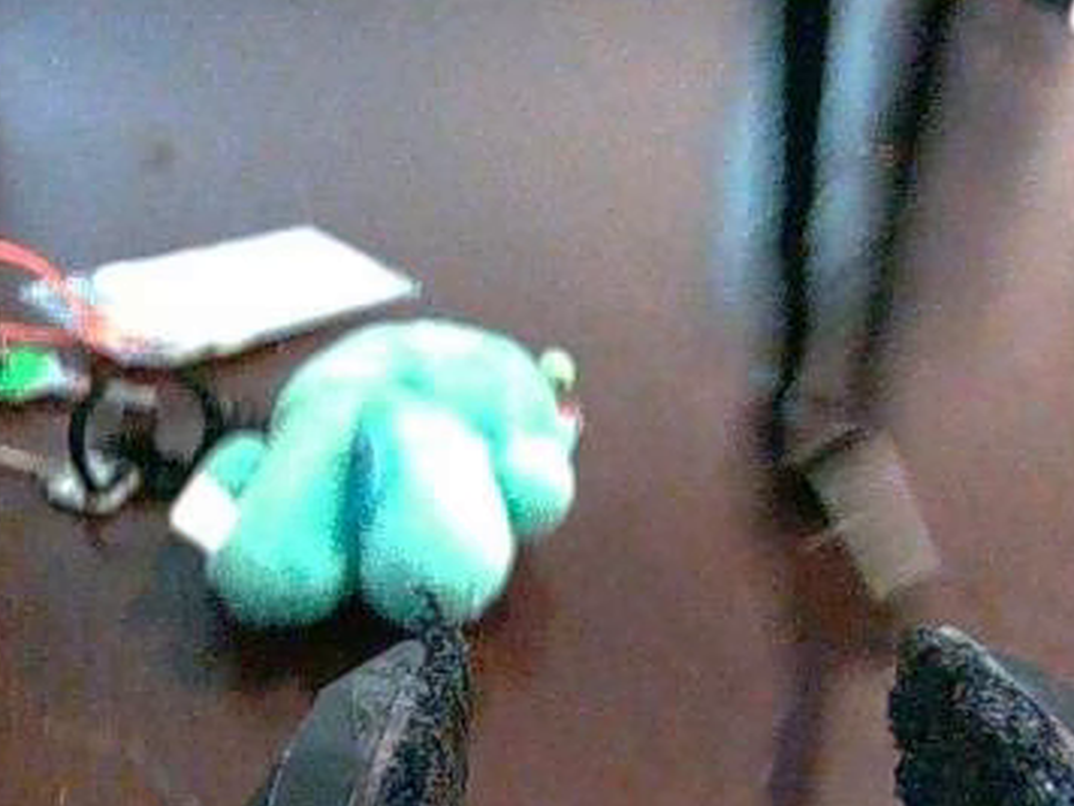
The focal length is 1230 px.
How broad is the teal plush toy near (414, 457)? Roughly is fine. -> 9 cm
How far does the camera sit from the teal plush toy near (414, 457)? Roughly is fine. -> 26 cm
